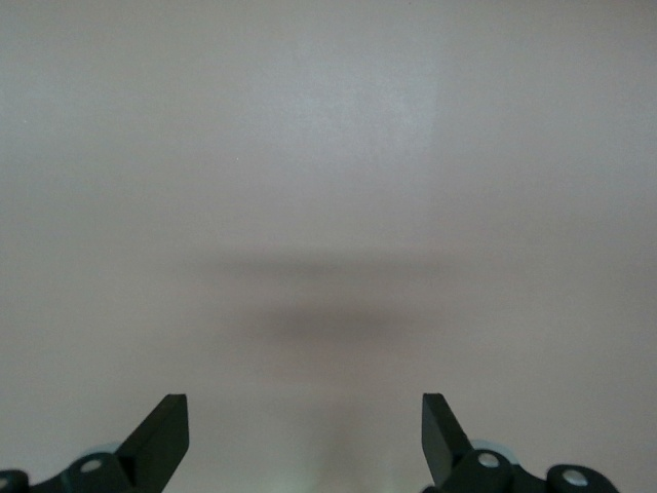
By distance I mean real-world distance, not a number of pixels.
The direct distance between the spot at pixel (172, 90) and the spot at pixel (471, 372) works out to 59.3 cm.
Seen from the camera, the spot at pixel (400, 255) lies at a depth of 57.3 cm.
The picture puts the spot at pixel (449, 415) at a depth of 12.9 cm.
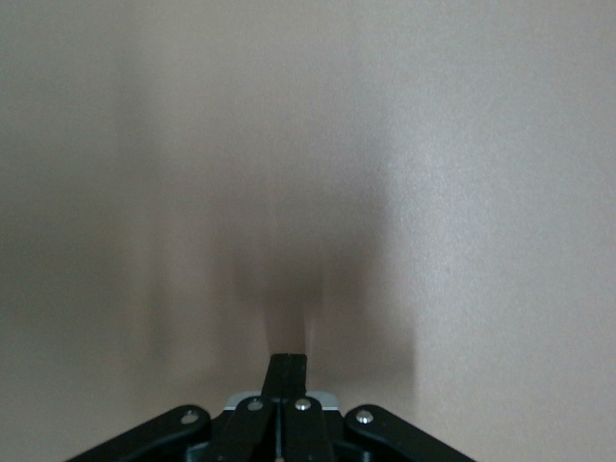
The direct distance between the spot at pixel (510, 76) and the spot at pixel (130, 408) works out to 19.8 cm.
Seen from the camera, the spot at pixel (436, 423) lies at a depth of 14.4 cm.
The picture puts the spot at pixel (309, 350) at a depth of 14.8 cm.
